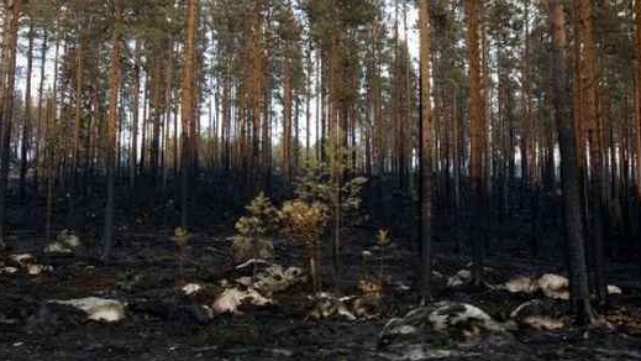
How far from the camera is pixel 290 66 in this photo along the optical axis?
34.1 metres

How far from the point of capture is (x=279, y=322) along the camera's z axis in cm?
1078

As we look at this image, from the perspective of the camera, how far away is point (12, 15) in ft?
54.7

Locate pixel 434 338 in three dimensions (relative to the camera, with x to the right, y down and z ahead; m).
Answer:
(1.94, 2.69, 8.42)

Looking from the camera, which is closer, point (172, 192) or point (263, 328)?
point (263, 328)

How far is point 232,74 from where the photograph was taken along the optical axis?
38.2 metres

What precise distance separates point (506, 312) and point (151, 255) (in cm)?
1444

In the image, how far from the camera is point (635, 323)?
10.7 metres

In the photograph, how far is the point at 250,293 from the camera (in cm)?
1320

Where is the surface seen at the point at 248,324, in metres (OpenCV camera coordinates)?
(-1.49, 3.00, 10.32)

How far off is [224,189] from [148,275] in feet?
62.1

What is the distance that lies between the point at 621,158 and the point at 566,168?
22.1m

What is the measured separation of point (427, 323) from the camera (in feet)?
28.7

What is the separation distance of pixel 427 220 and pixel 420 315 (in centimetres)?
399

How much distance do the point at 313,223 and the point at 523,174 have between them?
94.3ft

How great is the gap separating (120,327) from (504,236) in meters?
27.2

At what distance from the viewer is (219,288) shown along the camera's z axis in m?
14.2

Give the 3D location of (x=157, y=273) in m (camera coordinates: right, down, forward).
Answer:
(-5.37, 3.08, 16.40)

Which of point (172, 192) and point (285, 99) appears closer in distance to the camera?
point (285, 99)

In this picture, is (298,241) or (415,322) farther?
(298,241)

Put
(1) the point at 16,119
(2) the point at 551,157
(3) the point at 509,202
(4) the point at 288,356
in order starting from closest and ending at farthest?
(4) the point at 288,356 < (2) the point at 551,157 < (3) the point at 509,202 < (1) the point at 16,119

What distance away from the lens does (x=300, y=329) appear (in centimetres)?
999

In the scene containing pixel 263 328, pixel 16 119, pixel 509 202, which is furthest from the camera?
pixel 16 119
